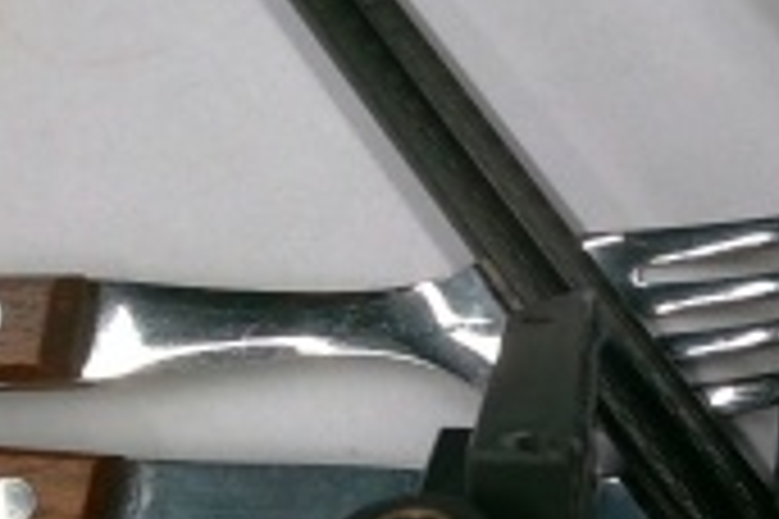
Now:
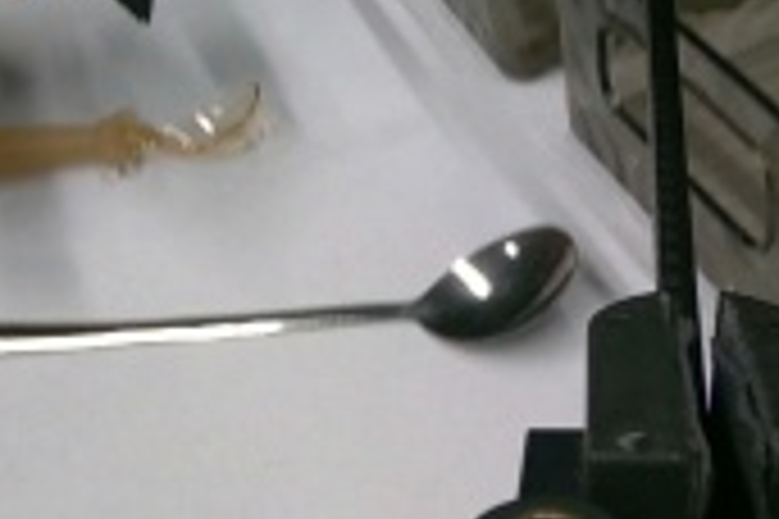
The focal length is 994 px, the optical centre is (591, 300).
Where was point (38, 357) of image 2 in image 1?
out of view
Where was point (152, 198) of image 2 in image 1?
out of view
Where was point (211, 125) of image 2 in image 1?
out of view
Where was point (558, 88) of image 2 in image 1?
out of view
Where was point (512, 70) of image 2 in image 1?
out of view
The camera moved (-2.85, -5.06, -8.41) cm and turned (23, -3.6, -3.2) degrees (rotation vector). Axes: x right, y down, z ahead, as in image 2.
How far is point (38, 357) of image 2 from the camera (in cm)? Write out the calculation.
Match in image 1: out of view, so can't triangulate
Depth ~ 28.9 cm
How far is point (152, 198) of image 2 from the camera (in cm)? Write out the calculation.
Match in image 1: out of view, so can't triangulate
Depth ~ 33.4 cm
